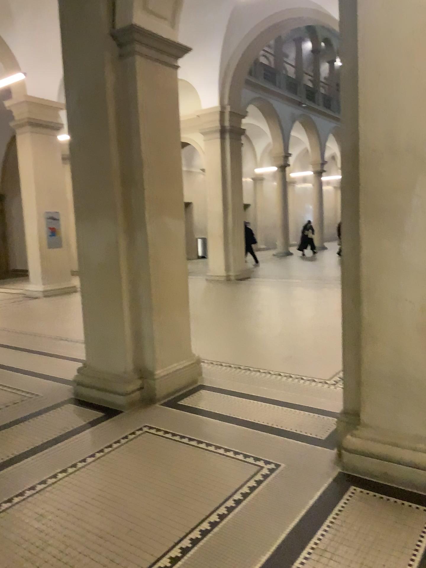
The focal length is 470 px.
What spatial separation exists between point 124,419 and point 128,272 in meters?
1.24

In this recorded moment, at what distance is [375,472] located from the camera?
286 centimetres

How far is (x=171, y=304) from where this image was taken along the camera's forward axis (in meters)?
4.45

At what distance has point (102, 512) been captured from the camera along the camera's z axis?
263 centimetres

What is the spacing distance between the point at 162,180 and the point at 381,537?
3.13m

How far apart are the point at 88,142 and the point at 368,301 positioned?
9.11ft

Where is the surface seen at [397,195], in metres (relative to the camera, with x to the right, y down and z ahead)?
(1.04, -0.46, 2.66)

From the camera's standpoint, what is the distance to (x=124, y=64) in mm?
3973

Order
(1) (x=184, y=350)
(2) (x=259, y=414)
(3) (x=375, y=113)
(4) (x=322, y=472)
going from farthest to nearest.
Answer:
(1) (x=184, y=350) → (2) (x=259, y=414) → (4) (x=322, y=472) → (3) (x=375, y=113)

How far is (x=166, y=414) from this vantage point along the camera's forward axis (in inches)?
156

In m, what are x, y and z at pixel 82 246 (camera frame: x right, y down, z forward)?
(-1.21, -0.29, 4.42)

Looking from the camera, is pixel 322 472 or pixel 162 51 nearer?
pixel 322 472

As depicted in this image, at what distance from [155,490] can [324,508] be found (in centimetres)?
98

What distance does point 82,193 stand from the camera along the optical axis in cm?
429

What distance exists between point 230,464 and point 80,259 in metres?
2.35

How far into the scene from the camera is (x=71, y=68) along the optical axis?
418 centimetres

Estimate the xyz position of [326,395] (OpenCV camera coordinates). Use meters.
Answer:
(1.02, 1.05, 4.24)

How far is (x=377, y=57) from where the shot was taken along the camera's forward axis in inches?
106

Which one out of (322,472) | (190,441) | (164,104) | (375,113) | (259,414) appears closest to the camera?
(375,113)

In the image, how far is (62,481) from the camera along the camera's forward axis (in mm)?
2963

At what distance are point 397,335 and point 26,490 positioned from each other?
2402 millimetres

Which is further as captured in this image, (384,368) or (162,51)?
(162,51)

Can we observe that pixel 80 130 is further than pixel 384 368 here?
Yes
